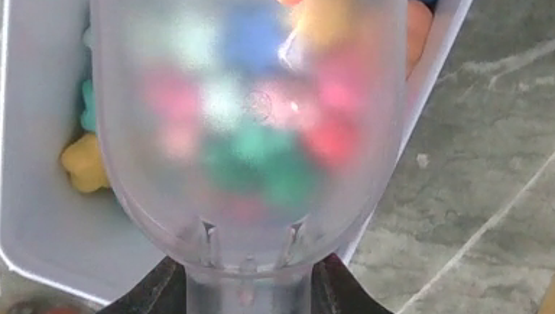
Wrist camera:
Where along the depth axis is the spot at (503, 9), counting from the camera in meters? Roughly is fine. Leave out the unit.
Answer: 0.19
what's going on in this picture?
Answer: a cloudy see-through plastic piece, seemingly part of the gripper, is held over a pale bin of small colorful objects sitting on a grey marbled surface.
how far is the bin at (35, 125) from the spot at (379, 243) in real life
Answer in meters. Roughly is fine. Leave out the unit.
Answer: 0.13
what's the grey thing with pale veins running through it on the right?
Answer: it's a stone-look surface, like a marbled floor or countertop.
